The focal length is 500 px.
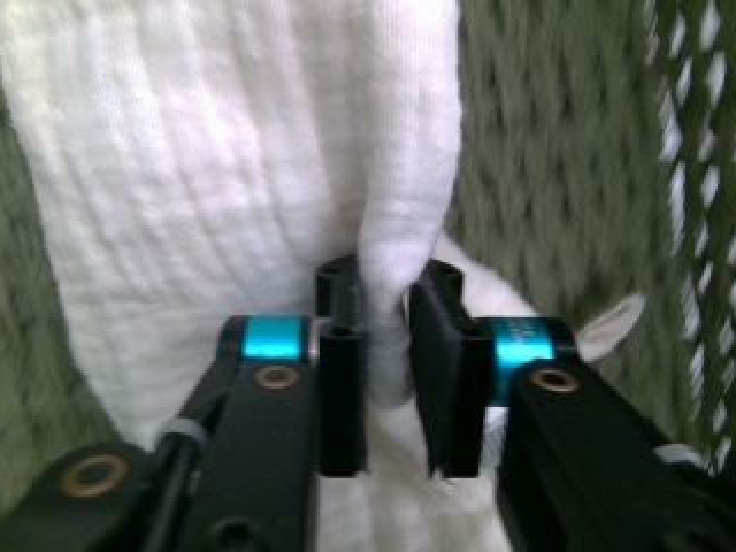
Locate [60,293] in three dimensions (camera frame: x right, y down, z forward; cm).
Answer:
(-6.3, 0.4, 9.8)

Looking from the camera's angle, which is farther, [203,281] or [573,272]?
[573,272]

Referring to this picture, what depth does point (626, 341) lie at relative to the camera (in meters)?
0.143

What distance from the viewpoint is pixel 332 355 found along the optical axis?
0.251 feet

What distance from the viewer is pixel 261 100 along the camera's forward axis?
0.092 meters

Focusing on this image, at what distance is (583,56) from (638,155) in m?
0.030

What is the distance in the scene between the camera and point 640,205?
138mm

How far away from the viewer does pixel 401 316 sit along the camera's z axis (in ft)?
0.314

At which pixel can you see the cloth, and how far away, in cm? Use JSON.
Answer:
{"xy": [217, 173], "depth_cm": 9.1}

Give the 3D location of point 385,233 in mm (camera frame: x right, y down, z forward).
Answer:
(3, -8, 93)

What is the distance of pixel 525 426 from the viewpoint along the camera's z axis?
6.7 cm

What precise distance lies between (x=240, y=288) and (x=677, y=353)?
0.411 ft

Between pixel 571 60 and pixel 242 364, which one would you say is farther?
pixel 571 60

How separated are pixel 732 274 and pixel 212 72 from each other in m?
0.129

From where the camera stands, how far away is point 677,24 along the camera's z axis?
0.400ft

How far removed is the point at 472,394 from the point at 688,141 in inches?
3.80

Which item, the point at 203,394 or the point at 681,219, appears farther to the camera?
the point at 681,219

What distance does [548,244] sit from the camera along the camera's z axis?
0.133 m
